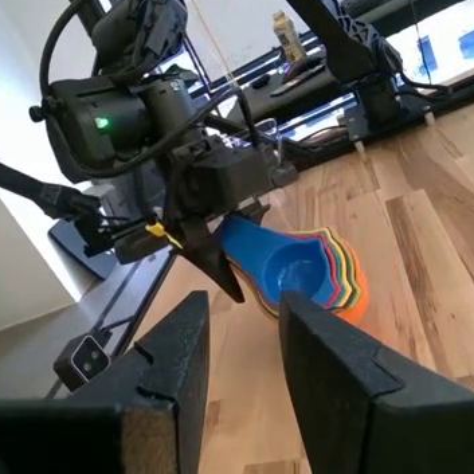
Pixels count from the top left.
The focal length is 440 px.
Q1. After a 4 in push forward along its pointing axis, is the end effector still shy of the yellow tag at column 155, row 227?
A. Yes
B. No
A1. A

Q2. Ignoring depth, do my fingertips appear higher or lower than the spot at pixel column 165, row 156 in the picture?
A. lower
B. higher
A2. A

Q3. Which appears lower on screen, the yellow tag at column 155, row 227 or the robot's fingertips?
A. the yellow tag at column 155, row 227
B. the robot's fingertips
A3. B

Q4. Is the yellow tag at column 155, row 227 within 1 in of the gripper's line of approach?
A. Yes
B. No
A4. B

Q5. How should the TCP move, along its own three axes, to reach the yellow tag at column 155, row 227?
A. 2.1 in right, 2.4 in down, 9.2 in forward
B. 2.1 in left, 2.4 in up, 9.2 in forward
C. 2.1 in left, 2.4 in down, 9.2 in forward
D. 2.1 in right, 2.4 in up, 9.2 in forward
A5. C

